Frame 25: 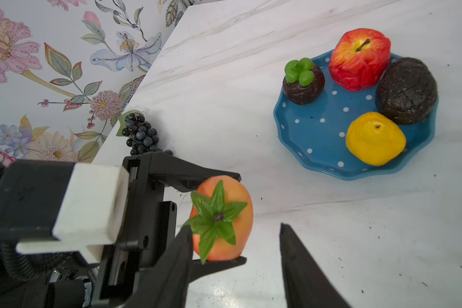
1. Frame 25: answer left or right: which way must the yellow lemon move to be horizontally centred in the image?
left
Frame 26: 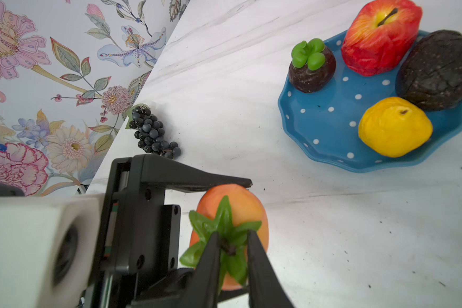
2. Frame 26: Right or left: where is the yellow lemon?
right
